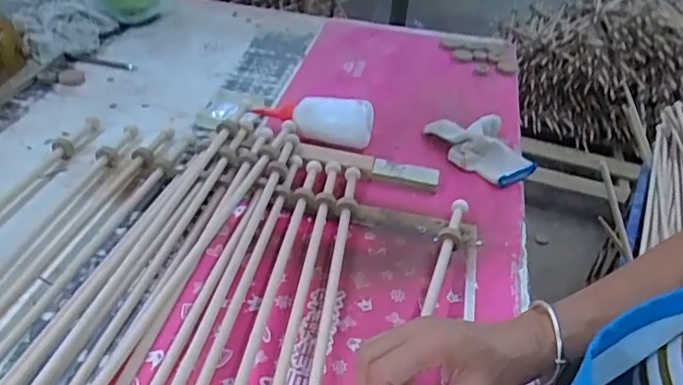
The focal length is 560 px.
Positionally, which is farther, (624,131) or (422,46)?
(624,131)

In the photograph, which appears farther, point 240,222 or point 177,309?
point 240,222

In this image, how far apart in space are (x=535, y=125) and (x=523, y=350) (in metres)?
1.44

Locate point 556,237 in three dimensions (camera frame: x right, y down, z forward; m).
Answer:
(0.603, 0.126, 1.562)

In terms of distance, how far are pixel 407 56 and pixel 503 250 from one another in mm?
477

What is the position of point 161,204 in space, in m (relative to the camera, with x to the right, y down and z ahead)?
(-0.192, 0.012, 0.594)

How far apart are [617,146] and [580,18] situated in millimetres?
520

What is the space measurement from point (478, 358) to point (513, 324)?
0.171 feet

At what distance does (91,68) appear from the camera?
0.88 meters

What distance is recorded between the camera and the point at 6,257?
1.840 ft

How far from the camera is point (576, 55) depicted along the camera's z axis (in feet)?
5.60

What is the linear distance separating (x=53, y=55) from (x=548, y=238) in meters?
1.29

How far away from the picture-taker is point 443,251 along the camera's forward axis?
1.855 ft

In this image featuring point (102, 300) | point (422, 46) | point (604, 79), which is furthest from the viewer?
point (604, 79)

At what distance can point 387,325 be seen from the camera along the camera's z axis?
0.53m

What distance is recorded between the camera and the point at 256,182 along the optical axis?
2.061 feet

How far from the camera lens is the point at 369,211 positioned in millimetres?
634

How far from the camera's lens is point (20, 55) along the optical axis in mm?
838

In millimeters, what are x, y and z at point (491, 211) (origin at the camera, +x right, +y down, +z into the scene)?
(175, 22, 648)

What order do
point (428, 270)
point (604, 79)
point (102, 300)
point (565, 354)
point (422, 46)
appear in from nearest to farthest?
point (565, 354)
point (102, 300)
point (428, 270)
point (422, 46)
point (604, 79)

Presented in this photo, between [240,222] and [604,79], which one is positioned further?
[604,79]

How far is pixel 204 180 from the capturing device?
635mm

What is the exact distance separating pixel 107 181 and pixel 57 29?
0.38m
